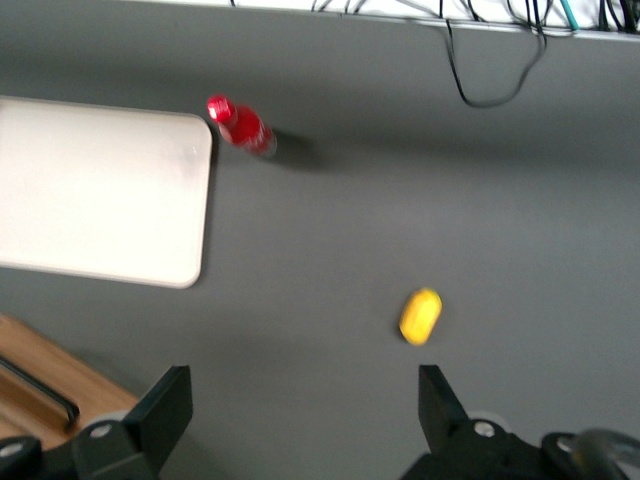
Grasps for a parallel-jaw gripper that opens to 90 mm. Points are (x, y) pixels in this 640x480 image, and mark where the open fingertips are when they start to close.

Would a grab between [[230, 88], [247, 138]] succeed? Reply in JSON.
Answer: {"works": true}

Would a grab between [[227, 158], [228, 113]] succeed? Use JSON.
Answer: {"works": false, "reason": "finger_hits_object"}

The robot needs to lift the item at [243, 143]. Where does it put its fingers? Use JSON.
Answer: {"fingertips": [[209, 144], [256, 103]]}

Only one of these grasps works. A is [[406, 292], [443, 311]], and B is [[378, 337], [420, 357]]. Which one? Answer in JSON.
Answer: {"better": "A", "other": "misses"}

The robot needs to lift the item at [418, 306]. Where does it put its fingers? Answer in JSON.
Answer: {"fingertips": [[399, 306], [437, 322]]}

